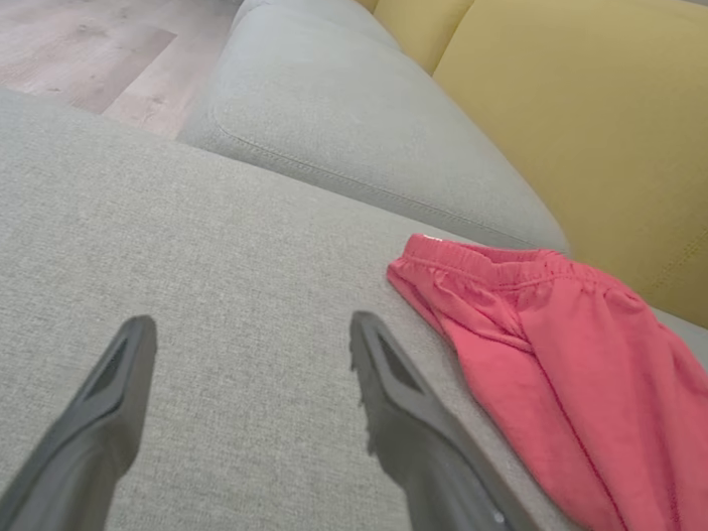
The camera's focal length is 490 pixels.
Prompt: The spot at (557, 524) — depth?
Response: 230 millimetres.

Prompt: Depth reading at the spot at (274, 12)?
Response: 1306 millimetres.

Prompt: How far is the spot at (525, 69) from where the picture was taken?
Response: 1137 millimetres.

